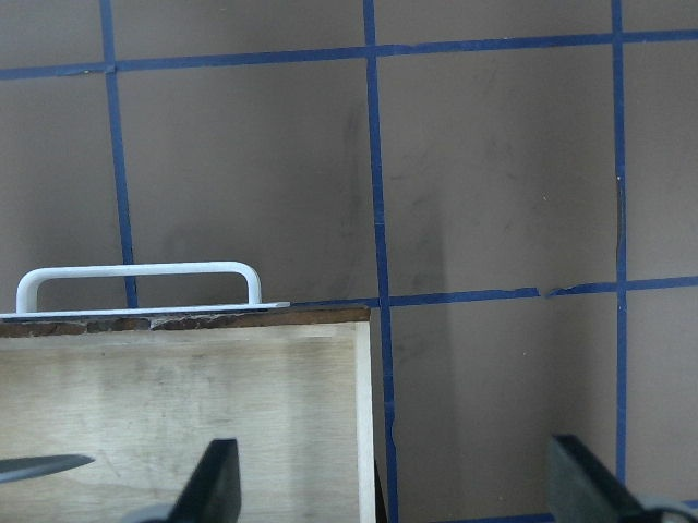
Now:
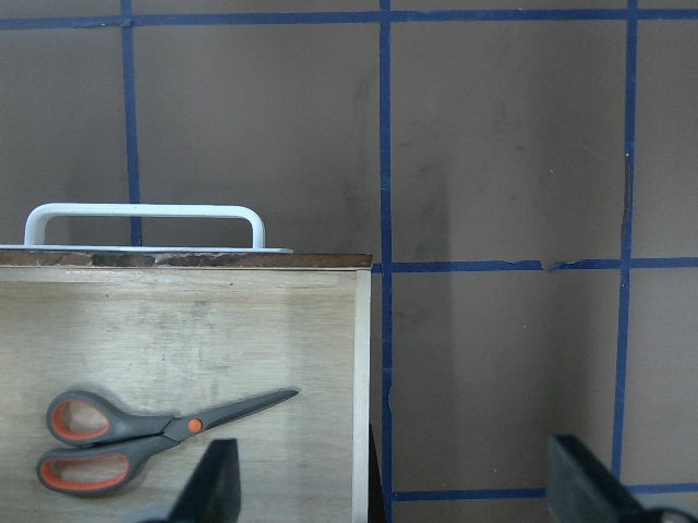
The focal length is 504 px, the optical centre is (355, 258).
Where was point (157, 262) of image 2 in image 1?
[153, 327]
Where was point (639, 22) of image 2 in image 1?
[624, 45]
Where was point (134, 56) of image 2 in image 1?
[119, 102]
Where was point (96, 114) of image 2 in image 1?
[83, 162]
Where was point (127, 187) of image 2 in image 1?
[118, 234]
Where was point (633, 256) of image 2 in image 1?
[628, 279]
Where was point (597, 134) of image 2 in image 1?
[587, 159]
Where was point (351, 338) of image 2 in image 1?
[352, 384]
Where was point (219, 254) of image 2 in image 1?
[216, 315]
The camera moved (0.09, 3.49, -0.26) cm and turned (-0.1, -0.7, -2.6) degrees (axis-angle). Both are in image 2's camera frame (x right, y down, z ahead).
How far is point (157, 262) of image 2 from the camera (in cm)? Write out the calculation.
Same point in image 1: (153, 327)
Lens distortion: small
With the camera's turn undone = (153, 327) rotated by (0.1, 0.7, 2.6) degrees = (157, 317)
Disparity in y = 317 − 262 = 55 px
Pixels from centre = 317 − 258 = 59 px
Depth = (focal length × move down − pixels from centre × move ahead) ÷ disparity = (504 × 3.49 − 59 × (-0.26)) ÷ 55 = (1758.96 − (-15.34)) ÷ 55 = 1774.3 ÷ 55 = 32.3 cm
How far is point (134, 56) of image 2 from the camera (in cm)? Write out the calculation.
Same point in image 1: (119, 102)
Lens distortion: small
With the camera's turn undone = (119, 102) rotated by (0.1, 0.7, 2.6) degrees = (134, 92)
Disparity in y = 92 − 56 = 36 px
Pixels from centre = 92 − 258 = -166 px
Depth = (focal length × move down − pixels from centre × move ahead) ÷ disparity = (504 × 3.49 − (-166) × (-0.26)) ÷ 36 = (1758.96 − 43.16) ÷ 36 = 1715.8 ÷ 36 = 47.7 cm
